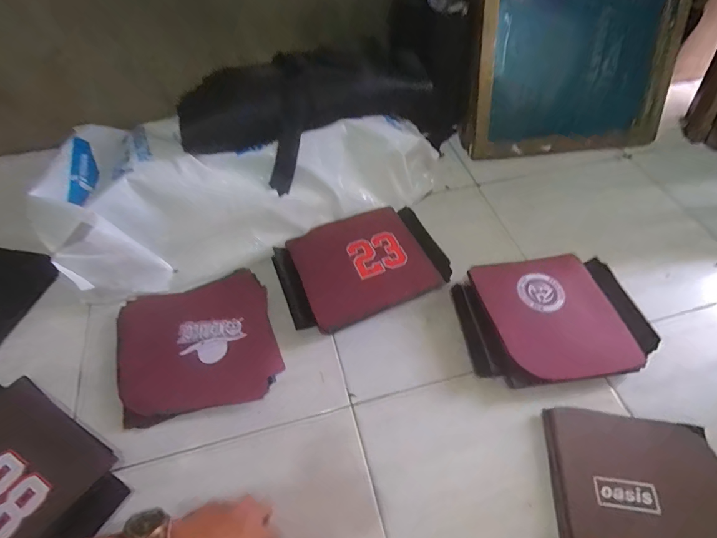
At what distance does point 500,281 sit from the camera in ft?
2.350

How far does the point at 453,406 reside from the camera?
0.601m

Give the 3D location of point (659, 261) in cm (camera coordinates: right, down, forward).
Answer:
(58.6, -1.5, 76.5)

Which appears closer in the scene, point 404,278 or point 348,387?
point 348,387

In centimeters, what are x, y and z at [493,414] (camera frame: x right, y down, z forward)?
(20.4, 21.9, 59.1)

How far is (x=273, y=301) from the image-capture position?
695mm

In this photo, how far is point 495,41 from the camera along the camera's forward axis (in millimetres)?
861

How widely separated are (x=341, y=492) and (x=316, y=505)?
3.5cm

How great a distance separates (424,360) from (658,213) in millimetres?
657

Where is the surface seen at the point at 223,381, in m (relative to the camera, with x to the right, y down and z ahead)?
(-0.211, 0.176, 0.616)

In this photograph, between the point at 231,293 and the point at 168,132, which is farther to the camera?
the point at 168,132

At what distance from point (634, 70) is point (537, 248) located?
548mm

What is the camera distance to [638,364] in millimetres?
630

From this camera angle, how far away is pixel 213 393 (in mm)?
605

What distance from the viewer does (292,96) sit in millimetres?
802

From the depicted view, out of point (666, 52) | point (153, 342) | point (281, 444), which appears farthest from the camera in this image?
point (666, 52)

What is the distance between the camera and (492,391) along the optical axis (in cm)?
61.3

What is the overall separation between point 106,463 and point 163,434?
7.3cm

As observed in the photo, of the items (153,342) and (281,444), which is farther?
(153,342)

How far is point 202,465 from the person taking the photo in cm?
55.5

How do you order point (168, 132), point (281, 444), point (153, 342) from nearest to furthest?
point (281, 444), point (153, 342), point (168, 132)

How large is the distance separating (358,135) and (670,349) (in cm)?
66.6

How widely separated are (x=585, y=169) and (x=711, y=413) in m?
0.581
